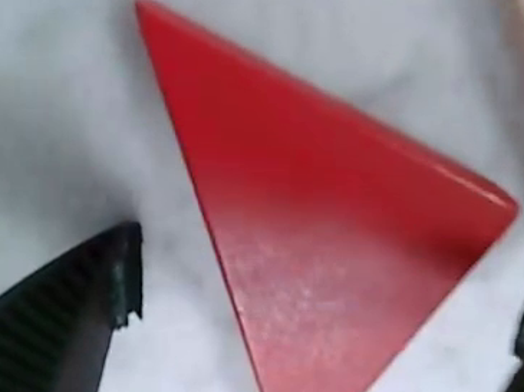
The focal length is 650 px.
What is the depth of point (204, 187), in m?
0.116
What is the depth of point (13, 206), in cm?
12.1
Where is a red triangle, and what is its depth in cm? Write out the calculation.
Position in the image: (325, 216)
Edges: (210, 237), (448, 158)
Size in pixels = √((448 − 210)² + (237 − 158)²) = 251 px
Real size ≈ 4.4 cm
Distance from the camera = focal length × real size / size in pixels = 650 × 4.4 / 251 = 11.4 cm
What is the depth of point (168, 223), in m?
0.123
